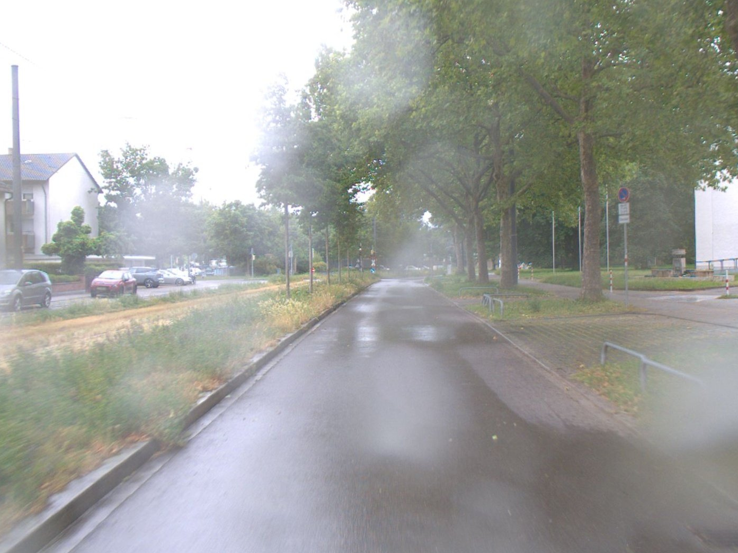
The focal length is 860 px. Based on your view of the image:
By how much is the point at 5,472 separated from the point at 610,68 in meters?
21.4

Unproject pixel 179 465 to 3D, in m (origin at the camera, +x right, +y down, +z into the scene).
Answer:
(-1.51, 1.44, 6.91)

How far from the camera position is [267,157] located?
24.1 m

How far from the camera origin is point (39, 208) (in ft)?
246

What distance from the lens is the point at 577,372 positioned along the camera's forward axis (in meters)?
11.7

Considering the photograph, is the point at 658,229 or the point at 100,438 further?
the point at 658,229

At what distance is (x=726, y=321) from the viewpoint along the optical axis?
19.1 meters

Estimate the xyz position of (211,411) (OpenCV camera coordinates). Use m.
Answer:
(-1.61, 1.32, 8.87)

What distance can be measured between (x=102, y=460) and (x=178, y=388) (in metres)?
2.78

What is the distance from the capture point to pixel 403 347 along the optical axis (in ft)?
51.0

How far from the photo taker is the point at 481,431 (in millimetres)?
7986

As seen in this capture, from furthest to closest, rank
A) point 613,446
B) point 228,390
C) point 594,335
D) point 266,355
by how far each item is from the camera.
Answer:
1. point 594,335
2. point 266,355
3. point 228,390
4. point 613,446

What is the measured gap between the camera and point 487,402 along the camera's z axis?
31.5 ft

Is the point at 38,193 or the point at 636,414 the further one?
the point at 38,193

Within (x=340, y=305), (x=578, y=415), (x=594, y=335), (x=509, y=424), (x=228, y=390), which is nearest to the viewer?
(x=509, y=424)

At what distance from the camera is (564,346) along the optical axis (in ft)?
49.0

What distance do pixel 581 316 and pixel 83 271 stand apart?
44.9 metres

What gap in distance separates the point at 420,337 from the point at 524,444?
981cm

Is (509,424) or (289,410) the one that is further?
(289,410)

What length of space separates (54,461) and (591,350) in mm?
10304

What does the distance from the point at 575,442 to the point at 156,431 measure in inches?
140

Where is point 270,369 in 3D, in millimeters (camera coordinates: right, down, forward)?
(-1390, 1264, 12224)

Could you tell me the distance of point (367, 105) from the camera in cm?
3467
